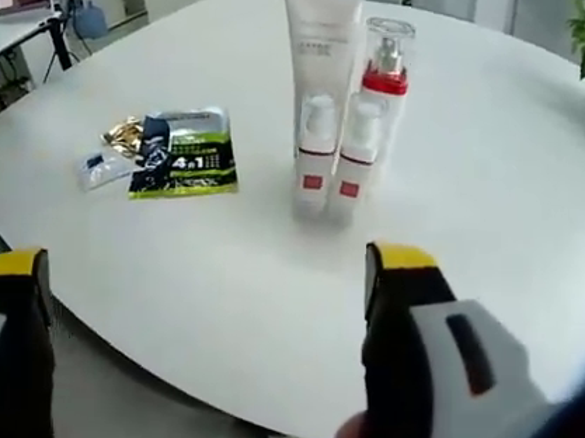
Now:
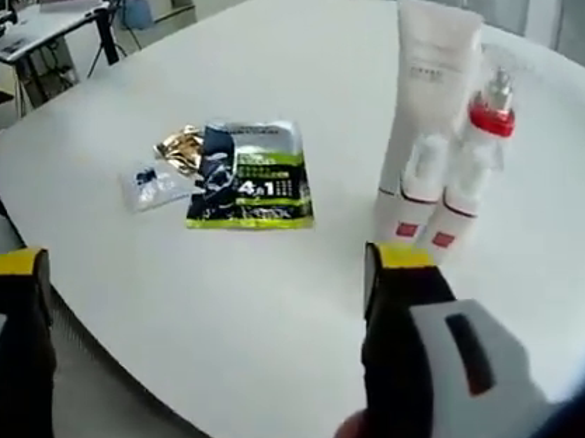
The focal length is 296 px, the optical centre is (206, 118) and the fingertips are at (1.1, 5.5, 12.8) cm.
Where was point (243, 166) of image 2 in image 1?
[177, 146]
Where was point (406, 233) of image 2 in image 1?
[312, 186]
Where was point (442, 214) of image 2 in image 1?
[342, 164]
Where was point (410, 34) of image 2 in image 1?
[297, 16]
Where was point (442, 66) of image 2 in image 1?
[329, 40]
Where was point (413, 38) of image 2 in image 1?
[299, 19]
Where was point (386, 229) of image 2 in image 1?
[297, 185]
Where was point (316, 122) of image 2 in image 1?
[245, 106]
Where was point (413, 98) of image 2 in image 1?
[304, 70]
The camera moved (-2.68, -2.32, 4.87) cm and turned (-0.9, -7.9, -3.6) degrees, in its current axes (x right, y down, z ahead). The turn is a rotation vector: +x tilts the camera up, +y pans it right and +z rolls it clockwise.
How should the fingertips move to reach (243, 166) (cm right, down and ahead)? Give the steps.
In image 1: (177, 146)
Lens distortion: small
Corrected for the turn = (177, 146) rotated by (0.9, 7.9, 3.6) degrees = (216, 141)
Disparity in x = 216 - 243 = -27 px
Pixels from centre = 216 - 206 = 10 px
Depth = (focal length × move right - pixels from centre × move ahead) / disparity = (296 × (-2.68) - 10 × 4.87) / (-27) = (-793.28 - 48.7) / (-27) = -841.98 / (-27) = 31.2 cm
Right of the camera ≈ 4.0 cm
Down from the camera ≈ 5.2 cm
Offset = (right, down, depth) - fingertips = (4.0, 5.2, 31.2) - (1.1, 5.5, 12.8) = (2.9, -0.3, 18.4) cm
If I closed now, would that point be between the fingertips? no
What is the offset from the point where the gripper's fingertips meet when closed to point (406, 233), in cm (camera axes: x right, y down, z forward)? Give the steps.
In image 1: (312, 186)
Lens distortion: too large to triangulate
Depth ≈ 15.9 cm
Right of the camera ≈ 13.9 cm
Down from the camera ≈ 8.0 cm
Offset = (right, down, depth) - fingertips = (13.9, 8.0, 15.9) - (1.1, 5.5, 12.8) = (12.8, 2.5, 3.1) cm
If I closed now, would that point be between the fingertips? no
